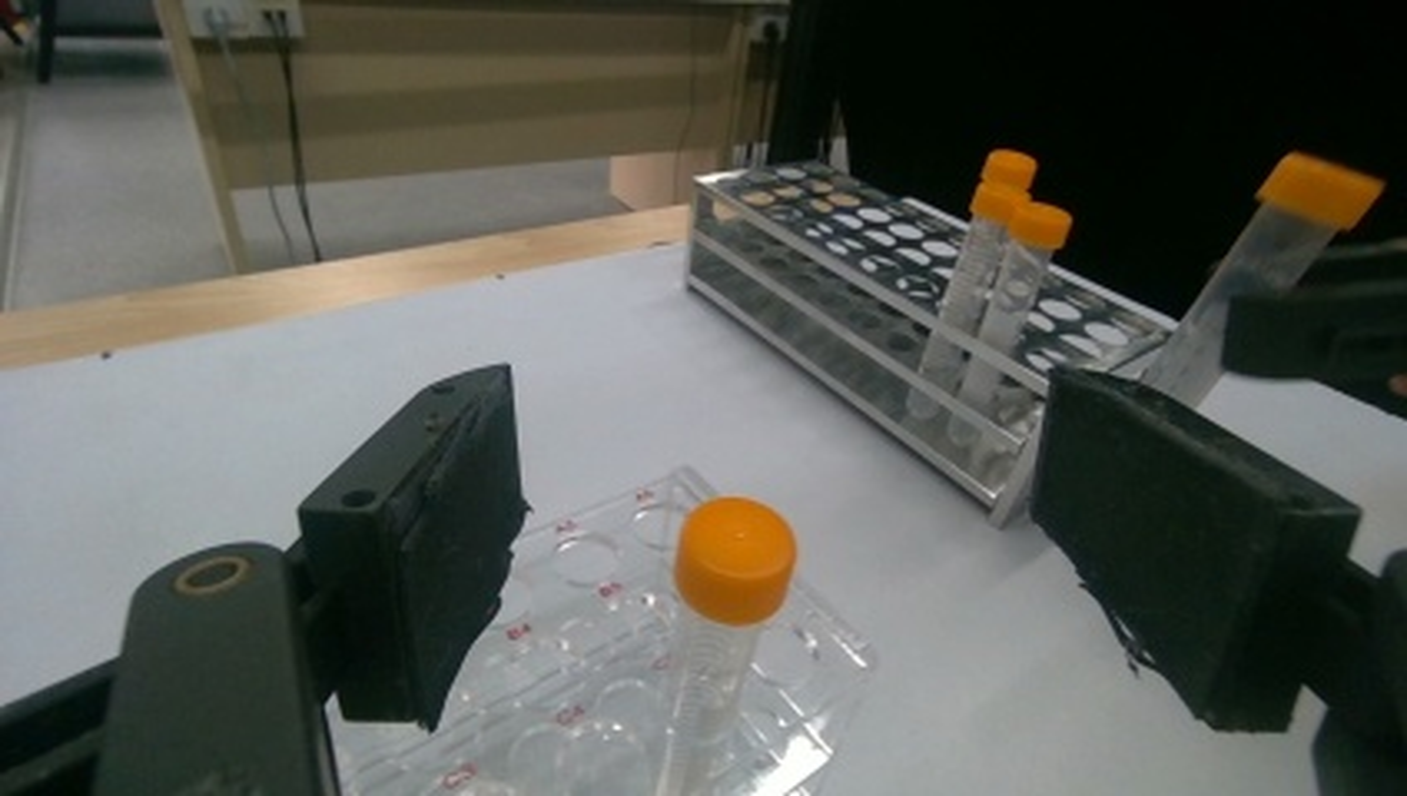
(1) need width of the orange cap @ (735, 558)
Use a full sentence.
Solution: To grasp the orange cap @ (735, 558), the gripper must open about 2.0 centimeters.
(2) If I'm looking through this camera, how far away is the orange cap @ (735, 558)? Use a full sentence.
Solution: The distance from the camera to the orange cap @ (735, 558) is 12.1 centimeters.
